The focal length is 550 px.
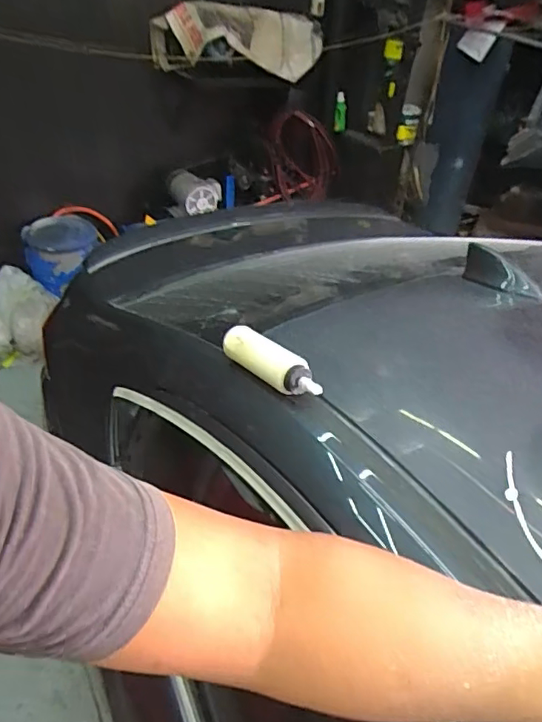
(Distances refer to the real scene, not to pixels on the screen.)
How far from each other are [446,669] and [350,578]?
0.074 metres

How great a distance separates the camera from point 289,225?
226.0 cm

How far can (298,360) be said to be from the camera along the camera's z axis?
76.7cm

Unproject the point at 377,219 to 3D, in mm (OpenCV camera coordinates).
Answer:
(428, -567, 2216)

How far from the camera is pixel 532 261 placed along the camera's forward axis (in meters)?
1.244

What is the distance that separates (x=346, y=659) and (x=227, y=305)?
0.885 meters

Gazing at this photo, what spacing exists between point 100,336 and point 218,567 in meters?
1.845

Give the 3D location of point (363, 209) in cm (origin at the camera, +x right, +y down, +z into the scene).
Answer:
(37.4, -61.5, 225.0)

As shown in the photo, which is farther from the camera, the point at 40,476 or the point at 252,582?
the point at 252,582

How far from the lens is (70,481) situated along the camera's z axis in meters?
0.276

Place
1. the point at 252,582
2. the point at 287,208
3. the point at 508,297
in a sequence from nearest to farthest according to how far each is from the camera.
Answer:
1. the point at 252,582
2. the point at 508,297
3. the point at 287,208

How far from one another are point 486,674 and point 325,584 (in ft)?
0.351

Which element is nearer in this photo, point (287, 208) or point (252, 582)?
point (252, 582)

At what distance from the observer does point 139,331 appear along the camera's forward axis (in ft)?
4.353

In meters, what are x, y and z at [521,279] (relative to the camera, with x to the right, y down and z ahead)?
(0.463, -0.151, 1.025)

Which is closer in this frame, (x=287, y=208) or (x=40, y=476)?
(x=40, y=476)

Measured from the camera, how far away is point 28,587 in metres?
0.251

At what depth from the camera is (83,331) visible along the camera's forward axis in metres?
2.081

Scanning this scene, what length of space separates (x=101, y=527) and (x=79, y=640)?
0.056m

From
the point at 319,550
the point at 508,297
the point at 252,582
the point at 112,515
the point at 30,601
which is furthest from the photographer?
the point at 508,297

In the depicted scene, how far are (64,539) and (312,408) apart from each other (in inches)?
20.34

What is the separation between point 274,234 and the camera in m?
2.354

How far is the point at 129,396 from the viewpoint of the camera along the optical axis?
3.571ft
